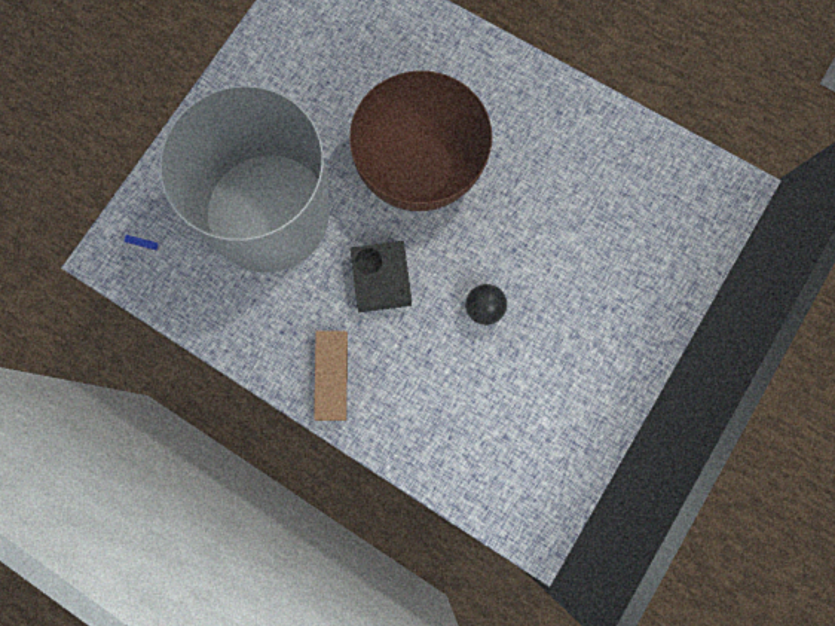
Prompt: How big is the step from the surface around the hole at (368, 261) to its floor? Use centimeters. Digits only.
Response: 3

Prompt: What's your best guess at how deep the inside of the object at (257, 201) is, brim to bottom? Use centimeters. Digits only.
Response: 20

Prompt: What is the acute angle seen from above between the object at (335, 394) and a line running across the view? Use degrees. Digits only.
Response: 89

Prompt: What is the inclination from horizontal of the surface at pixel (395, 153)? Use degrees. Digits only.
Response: 1

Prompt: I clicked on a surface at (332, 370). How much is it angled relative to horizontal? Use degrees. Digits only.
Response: 0

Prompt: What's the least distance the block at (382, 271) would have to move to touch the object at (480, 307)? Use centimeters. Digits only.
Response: 9

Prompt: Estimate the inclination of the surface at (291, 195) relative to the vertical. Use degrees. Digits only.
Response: 90

